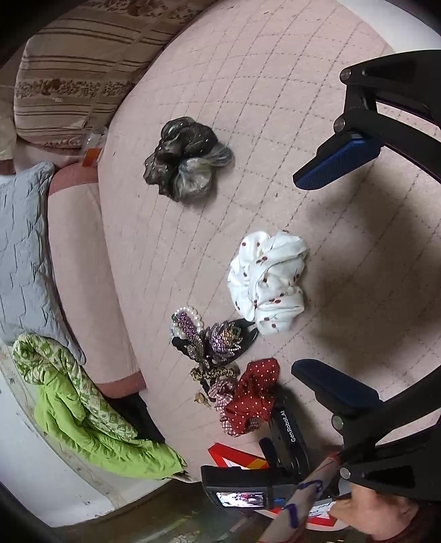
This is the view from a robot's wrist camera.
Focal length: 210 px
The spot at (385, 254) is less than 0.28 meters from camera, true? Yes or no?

yes

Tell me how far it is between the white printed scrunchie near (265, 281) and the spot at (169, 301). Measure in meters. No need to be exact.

0.23 meters

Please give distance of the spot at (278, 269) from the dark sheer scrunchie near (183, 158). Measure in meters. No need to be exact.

0.15 meters

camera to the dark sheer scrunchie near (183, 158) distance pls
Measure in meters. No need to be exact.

0.18 meters

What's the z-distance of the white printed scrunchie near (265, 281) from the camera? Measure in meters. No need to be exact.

0.13 meters

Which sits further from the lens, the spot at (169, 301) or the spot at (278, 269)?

the spot at (169, 301)

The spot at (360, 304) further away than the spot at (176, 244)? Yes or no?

no

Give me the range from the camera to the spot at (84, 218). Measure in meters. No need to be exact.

0.48 meters

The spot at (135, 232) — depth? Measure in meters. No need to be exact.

0.36 meters

